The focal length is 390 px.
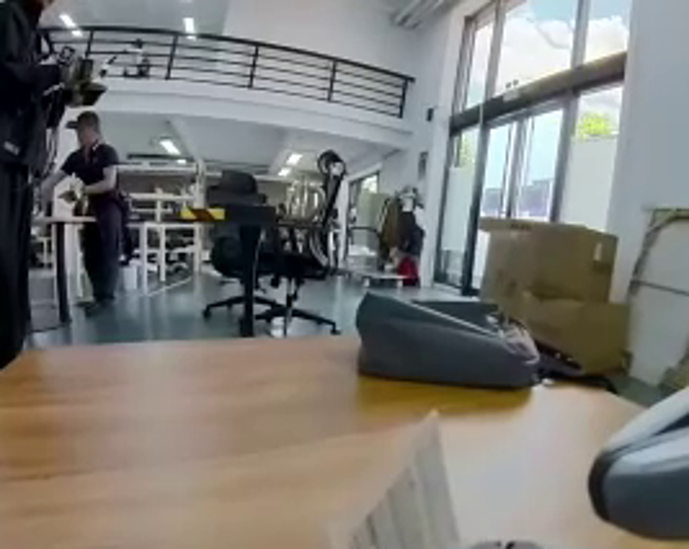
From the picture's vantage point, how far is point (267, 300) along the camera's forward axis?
303.7 cm

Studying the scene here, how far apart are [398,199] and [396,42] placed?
283.6cm

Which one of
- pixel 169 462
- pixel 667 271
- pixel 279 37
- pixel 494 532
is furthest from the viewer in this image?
pixel 279 37

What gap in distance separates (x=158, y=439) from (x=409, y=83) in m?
6.964

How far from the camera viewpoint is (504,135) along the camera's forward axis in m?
4.567

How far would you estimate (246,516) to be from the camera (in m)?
0.292

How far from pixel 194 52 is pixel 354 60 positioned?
2415 mm

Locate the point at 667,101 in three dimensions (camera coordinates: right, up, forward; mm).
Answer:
(2159, 1402, 2118)

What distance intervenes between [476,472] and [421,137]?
243.62 inches

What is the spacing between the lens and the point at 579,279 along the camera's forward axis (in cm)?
204.5

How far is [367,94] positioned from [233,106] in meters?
2.032

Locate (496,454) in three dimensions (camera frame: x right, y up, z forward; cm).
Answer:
(15.8, -19.8, 37.2)

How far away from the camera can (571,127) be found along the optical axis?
3441mm

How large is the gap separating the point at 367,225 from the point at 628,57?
4.365m

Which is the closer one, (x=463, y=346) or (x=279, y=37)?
(x=463, y=346)

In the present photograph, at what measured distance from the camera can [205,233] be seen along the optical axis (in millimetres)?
6292

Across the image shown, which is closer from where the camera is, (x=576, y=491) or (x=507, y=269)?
(x=576, y=491)

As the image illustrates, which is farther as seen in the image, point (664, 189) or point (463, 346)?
point (664, 189)

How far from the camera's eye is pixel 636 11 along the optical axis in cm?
239.0

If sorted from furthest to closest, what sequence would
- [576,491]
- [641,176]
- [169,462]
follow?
[641,176]
[169,462]
[576,491]

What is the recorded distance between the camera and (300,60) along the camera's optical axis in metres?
6.094

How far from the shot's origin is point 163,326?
2869 millimetres

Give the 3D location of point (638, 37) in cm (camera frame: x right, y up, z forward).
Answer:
(211.6, 207.0, 236.9)
